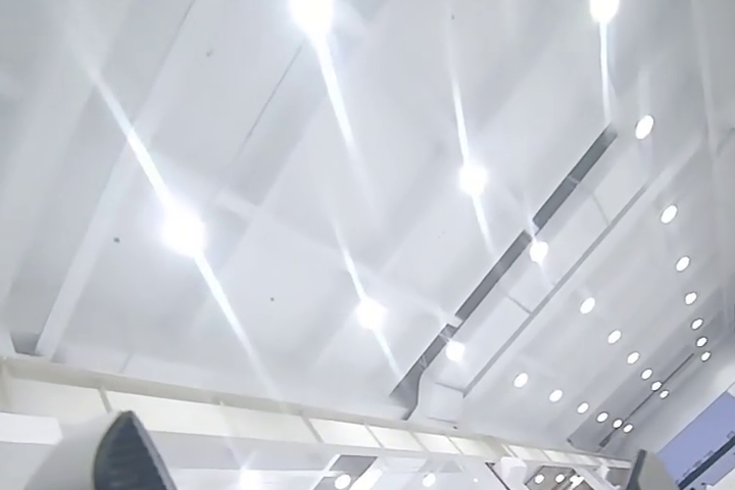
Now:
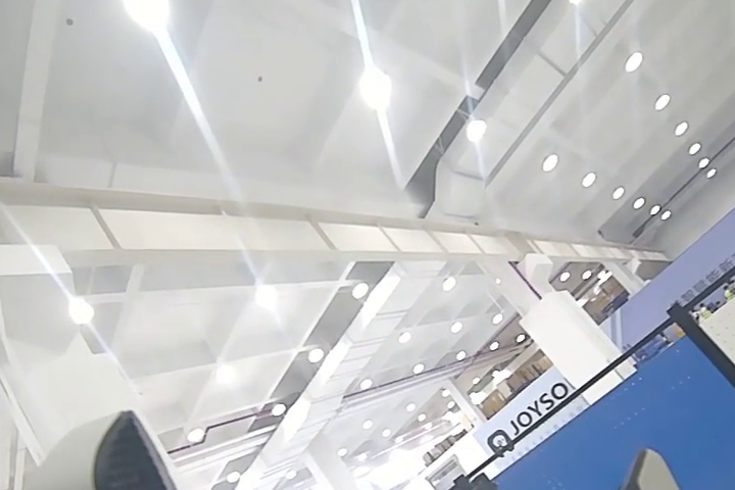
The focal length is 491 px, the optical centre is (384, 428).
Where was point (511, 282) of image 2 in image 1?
[488, 482]
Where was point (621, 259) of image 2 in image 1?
[590, 466]
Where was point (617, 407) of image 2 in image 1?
out of view
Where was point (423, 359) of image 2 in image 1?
out of view
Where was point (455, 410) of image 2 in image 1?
out of view
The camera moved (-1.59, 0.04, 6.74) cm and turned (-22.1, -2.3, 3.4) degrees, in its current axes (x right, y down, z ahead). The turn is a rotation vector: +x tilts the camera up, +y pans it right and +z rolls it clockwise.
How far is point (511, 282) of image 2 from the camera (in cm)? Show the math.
Match in image 1: (488, 482)
Lens distortion: small
Without the rotation = (488, 482) rotated by (22.1, 2.3, -3.4) degrees = (510, 281)
Shift in x = 510 - 511 = -1 px, too small to triangulate
Depth ~ 1043.5 cm
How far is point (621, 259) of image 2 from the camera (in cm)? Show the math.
Match in image 1: (590, 466)
Lens distortion: small
Without the rotation = (590, 466) rotated by (22.1, 2.3, -3.4) degrees = (621, 256)
Shift in y = 256 - 259 = -3 px, too small to triangulate
Depth ~ 1182.3 cm
